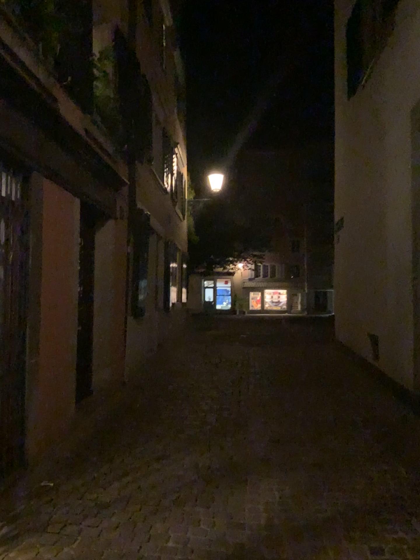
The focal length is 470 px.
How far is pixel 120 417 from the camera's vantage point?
14.7 feet

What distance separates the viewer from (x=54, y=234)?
3.68 m

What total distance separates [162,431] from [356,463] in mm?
1664

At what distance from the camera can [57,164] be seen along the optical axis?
3717mm

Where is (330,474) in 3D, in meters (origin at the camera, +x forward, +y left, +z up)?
(3.26, -0.85, -1.40)

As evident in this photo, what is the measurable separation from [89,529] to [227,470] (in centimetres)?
112

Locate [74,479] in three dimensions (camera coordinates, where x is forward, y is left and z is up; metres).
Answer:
(3.14, 0.91, -1.38)

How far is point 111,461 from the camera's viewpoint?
3.46 meters

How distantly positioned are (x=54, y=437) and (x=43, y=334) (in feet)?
2.76

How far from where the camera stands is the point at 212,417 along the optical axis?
180 inches

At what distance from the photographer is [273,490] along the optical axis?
305cm

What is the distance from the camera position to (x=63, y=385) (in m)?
3.88

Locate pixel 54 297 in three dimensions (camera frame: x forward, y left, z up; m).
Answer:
(3.69, 1.22, -0.19)

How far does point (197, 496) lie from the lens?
296 centimetres

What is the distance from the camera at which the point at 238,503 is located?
2.89 m
